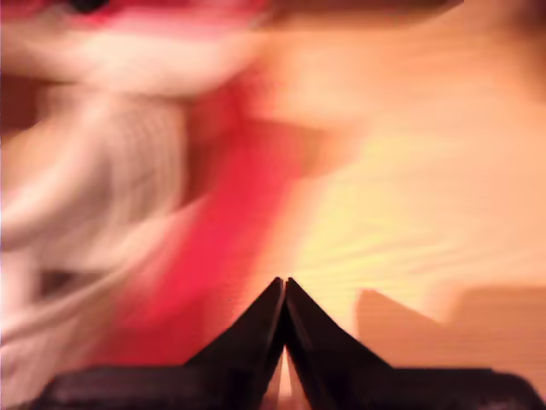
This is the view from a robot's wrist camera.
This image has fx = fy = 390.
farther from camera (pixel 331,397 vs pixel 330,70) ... pixel 330,70
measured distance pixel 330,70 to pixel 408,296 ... 191 mm
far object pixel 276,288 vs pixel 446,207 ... pixel 446,207
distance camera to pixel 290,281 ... 125 mm
